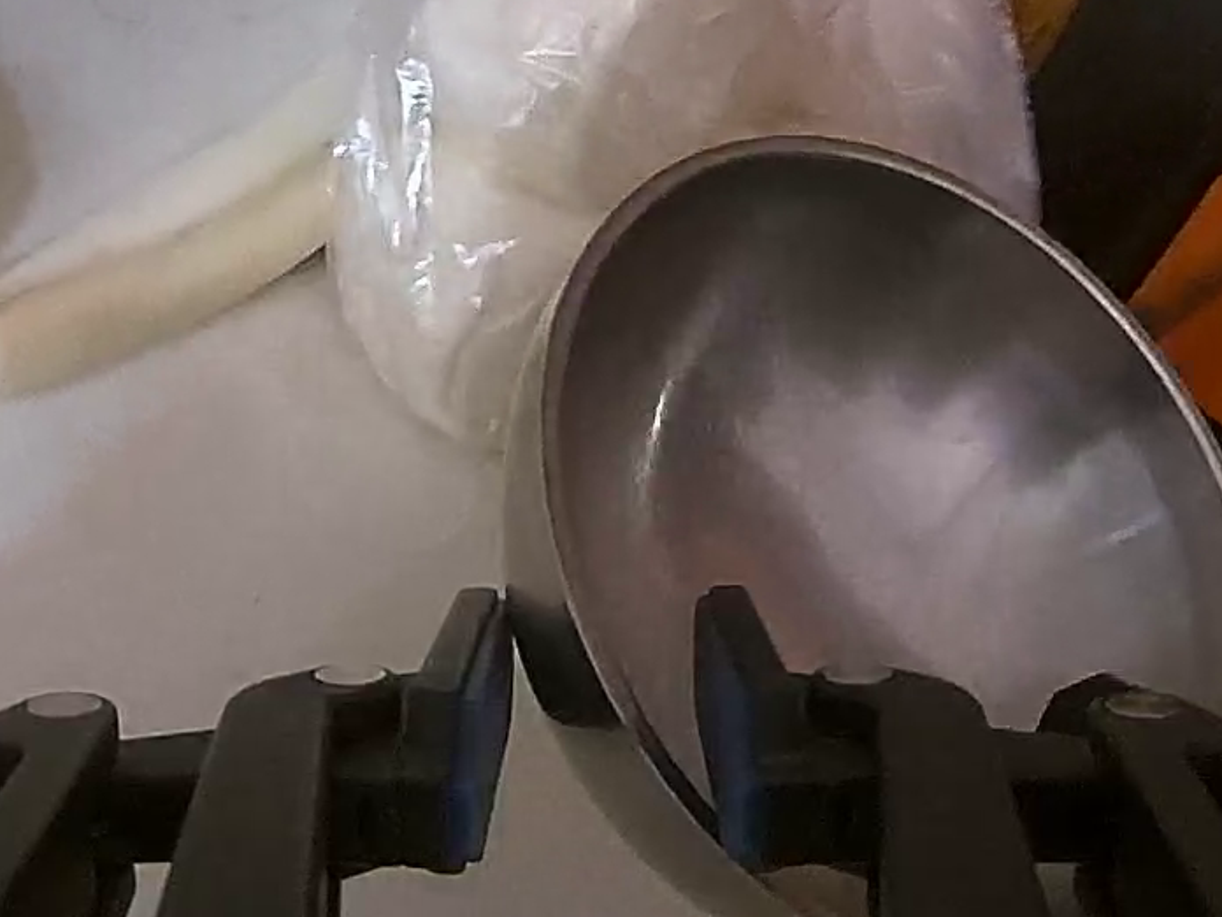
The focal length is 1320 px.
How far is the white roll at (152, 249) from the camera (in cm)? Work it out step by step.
Real size: about 3.6 cm
Endpoints: (123, 203), (200, 326)
Size in pixels = sqrt((200 - 123)^2 + (326 - 203)^2) = 145 px
Distance from the camera = focal length * real size / size in pixels = 1320 * 3.6 / 145 = 32.8 cm
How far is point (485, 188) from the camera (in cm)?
29.0
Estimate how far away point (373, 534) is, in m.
0.300
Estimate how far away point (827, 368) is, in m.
0.191
